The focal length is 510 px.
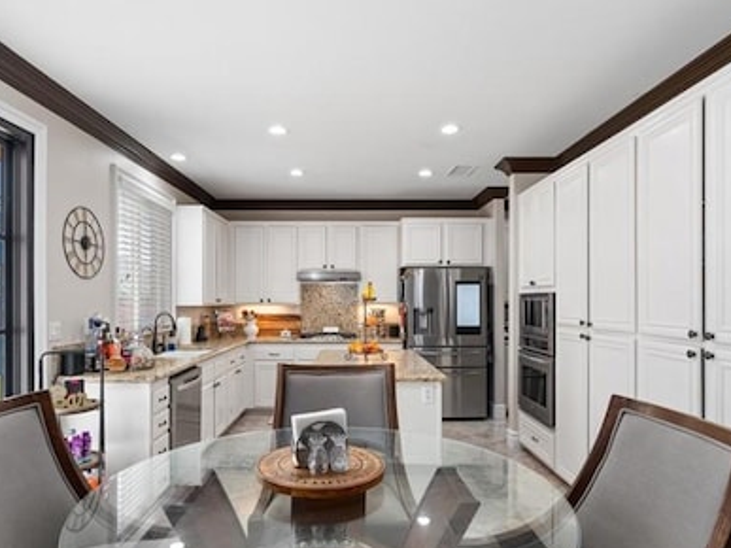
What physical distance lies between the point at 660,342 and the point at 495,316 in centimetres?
335

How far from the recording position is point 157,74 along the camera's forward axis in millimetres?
2883

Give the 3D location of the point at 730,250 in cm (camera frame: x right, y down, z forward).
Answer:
(144, -8, 206)

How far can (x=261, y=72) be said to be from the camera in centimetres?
286

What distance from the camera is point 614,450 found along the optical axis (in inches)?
60.3

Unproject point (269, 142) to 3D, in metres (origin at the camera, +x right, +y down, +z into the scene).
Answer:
(-0.78, -1.03, 4.11)

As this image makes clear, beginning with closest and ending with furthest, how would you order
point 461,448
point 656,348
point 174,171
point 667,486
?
point 667,486, point 461,448, point 656,348, point 174,171

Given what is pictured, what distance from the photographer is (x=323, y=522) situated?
131 centimetres

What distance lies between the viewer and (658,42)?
2.62 metres

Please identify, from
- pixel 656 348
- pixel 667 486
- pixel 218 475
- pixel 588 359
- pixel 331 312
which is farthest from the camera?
pixel 331 312

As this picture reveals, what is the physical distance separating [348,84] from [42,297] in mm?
2150

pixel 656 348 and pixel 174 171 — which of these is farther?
pixel 174 171

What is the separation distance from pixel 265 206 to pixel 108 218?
9.42 ft

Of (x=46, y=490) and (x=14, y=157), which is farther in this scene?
(x=14, y=157)

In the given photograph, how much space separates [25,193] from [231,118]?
1365mm

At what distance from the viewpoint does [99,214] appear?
3563mm

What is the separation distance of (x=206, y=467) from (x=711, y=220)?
7.46 ft

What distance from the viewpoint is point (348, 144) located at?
4.19 metres

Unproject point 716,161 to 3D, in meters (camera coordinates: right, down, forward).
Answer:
(1.43, -0.45, 2.16)

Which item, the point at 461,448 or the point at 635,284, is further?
the point at 635,284

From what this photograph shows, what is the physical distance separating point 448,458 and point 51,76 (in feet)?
9.67

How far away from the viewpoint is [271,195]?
6262mm

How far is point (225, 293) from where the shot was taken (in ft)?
20.2
